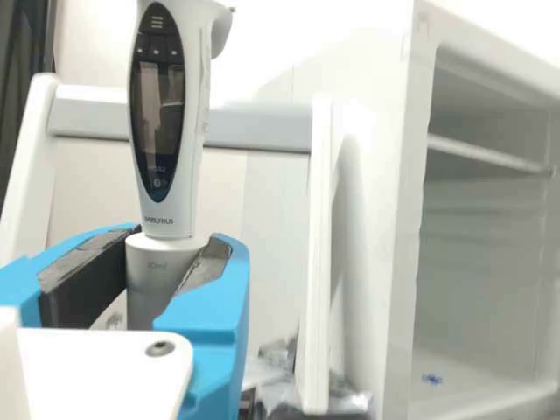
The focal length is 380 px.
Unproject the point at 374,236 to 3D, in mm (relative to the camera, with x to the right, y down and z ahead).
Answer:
(86, 26, 363)

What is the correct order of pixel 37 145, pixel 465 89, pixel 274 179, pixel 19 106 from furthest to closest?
pixel 19 106, pixel 274 179, pixel 465 89, pixel 37 145

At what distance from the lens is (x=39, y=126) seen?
36.2cm

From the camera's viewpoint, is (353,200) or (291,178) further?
(291,178)

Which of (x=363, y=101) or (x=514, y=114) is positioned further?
(x=514, y=114)

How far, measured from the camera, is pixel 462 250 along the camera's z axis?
2.048ft

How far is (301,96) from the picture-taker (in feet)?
1.65

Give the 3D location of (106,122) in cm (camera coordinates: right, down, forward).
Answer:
(-17.1, -8.4, 37.1)

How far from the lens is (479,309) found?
587 mm

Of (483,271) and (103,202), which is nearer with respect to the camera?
(483,271)

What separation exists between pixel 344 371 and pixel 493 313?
0.31 metres

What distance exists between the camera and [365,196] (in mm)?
378

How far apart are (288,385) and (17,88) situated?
115.2 centimetres

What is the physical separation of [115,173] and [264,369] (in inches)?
38.20

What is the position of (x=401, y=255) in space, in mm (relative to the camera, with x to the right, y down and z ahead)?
(107, 42, 347)

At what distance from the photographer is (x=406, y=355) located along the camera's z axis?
353 mm

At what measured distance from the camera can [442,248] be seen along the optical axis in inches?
25.91

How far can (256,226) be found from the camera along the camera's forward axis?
586mm

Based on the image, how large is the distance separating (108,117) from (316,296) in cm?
26.0

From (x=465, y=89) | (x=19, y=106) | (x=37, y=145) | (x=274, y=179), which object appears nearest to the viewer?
(x=37, y=145)

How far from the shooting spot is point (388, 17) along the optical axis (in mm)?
368

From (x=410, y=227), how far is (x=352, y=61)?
0.626 feet

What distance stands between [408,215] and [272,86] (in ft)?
1.09
